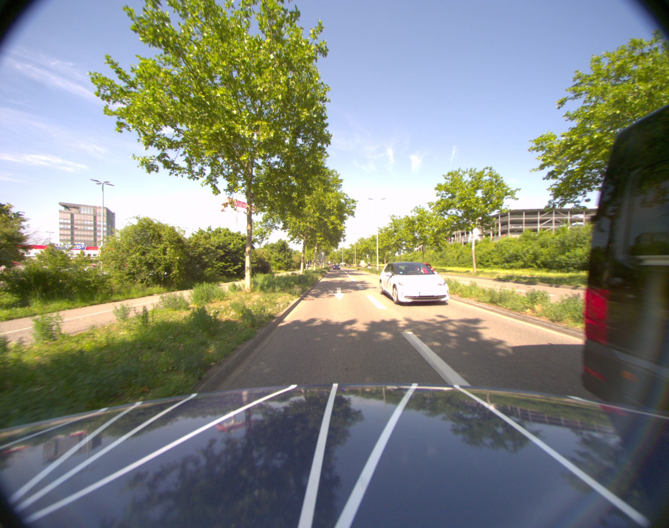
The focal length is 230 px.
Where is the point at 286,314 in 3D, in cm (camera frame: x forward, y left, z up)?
(734, 153, -148)

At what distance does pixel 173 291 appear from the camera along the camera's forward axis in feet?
44.3

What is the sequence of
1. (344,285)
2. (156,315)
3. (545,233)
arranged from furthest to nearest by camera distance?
(545,233) > (344,285) > (156,315)

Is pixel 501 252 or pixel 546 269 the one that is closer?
pixel 546 269

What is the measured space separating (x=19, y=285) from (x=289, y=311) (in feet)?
32.4

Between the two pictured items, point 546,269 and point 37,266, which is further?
point 546,269

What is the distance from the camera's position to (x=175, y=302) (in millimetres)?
7537

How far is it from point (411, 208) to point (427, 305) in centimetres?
3483

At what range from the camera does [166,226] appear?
514 inches

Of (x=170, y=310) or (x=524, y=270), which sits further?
(x=524, y=270)

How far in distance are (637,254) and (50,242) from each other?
1458cm

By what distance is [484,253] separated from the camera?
40.6m

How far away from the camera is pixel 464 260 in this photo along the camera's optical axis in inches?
1826

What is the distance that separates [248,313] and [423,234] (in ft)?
111

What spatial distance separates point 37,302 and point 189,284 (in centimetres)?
701

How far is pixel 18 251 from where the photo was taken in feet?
25.4

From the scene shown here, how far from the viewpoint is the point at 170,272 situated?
44.0 ft

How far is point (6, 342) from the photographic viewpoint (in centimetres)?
524

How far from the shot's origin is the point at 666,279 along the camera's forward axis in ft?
4.55

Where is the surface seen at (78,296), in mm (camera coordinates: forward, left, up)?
(9601, 10527, -1227)

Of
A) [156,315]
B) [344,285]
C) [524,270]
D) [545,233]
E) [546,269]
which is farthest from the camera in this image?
[545,233]

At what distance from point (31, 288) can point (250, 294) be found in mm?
7847

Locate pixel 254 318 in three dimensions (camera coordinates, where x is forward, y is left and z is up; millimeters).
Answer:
(5443, 1878, -1207)
